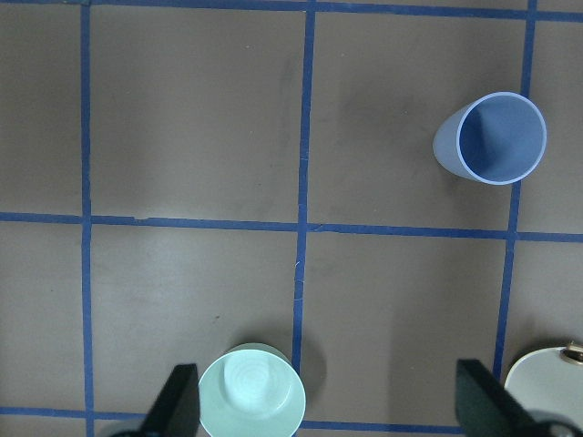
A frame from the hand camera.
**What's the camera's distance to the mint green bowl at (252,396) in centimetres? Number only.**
50.2

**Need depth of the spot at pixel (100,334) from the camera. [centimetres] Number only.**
49.6

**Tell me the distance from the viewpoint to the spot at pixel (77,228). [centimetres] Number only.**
48.1

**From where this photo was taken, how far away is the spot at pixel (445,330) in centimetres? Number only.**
49.1

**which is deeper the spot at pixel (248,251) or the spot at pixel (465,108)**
spot at pixel (248,251)

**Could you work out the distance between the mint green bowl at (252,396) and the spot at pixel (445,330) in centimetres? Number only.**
23.9

